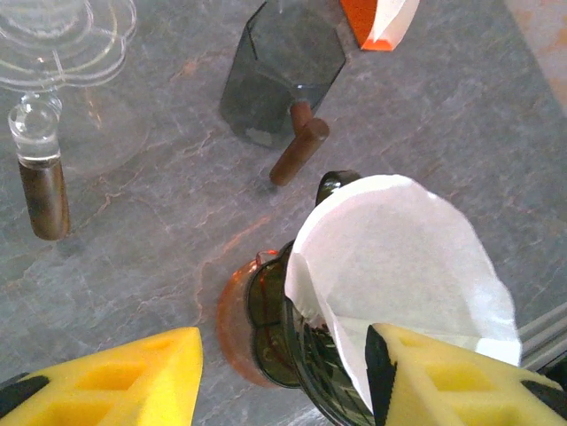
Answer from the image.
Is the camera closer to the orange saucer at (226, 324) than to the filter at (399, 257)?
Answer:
No
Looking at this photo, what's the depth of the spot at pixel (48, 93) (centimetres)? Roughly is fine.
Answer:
19cm
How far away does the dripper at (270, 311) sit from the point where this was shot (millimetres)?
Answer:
203mm
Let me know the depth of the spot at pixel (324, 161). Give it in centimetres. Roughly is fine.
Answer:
36cm
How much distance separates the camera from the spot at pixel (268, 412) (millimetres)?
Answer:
275mm
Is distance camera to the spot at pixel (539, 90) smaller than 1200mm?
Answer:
Yes
